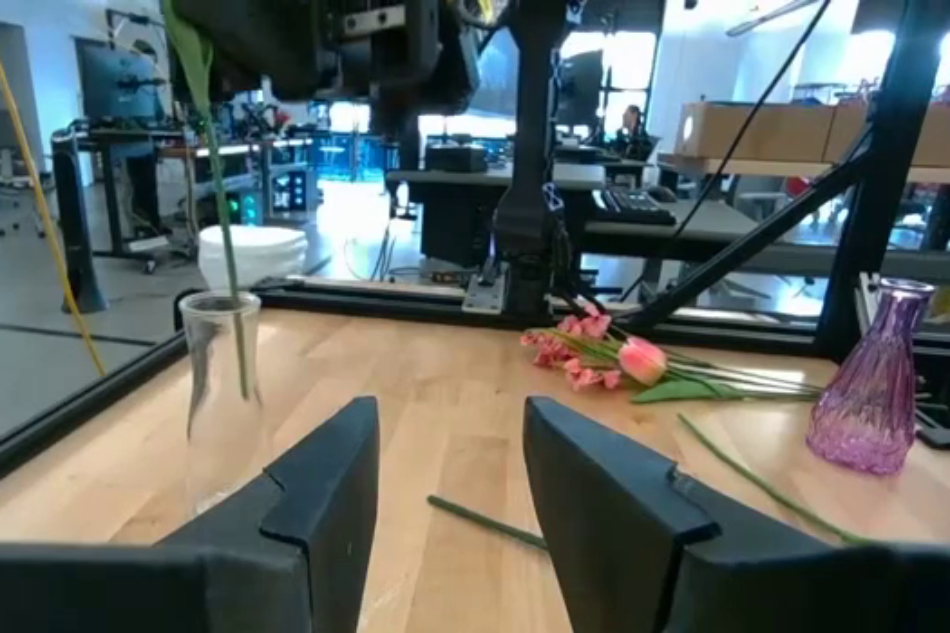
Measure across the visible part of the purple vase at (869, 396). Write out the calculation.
Real size: about 15.5 cm
Opposite edges: (851, 469), (899, 280)
Size in pixels = sqrt((899 - 851)^2 + (469 - 280)^2) = 195 px
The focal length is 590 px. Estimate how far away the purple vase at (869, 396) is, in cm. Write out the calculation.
Depth = focal length * real size / size in pixels = 590 * 15.5 / 195 = 46.9 cm
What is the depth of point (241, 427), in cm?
38.1
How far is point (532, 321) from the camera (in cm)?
76.8
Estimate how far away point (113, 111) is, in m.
4.448
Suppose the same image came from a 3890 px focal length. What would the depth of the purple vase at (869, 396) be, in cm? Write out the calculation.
Depth = focal length * real size / size in pixels = 3890 * 15.5 / 195 = 309.2 cm
